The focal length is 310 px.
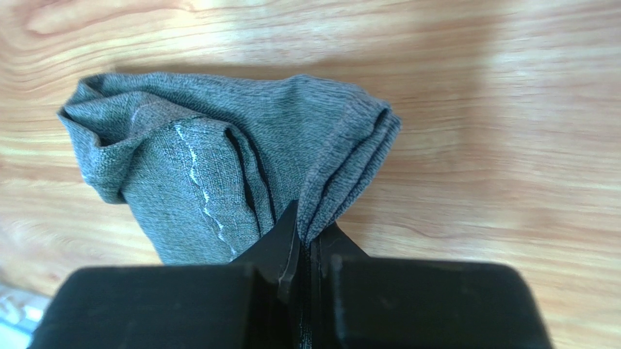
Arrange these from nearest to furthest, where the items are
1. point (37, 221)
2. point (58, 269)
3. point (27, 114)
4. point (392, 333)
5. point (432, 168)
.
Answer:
point (392, 333), point (432, 168), point (27, 114), point (37, 221), point (58, 269)

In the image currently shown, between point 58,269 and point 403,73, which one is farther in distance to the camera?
point 58,269

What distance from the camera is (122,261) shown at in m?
0.27

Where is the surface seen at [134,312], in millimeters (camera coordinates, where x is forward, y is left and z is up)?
(31, 17, -14)

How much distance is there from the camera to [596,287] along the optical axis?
12.1 cm

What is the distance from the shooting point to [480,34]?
9.2 cm

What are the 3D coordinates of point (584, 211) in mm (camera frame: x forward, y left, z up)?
(108, -97, -13)

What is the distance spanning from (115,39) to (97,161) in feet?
0.19

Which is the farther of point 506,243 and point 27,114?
point 27,114

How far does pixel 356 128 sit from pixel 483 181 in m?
0.05

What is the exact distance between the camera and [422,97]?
0.11 meters

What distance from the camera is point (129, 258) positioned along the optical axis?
0.858 ft

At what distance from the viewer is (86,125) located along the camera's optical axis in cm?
15.1

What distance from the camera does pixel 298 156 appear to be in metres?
0.14

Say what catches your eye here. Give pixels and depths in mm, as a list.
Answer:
- napkin (218, 160): 139 mm

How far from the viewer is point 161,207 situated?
16.8 centimetres

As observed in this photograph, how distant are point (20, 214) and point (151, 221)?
0.757 ft

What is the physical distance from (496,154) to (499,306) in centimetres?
9.3
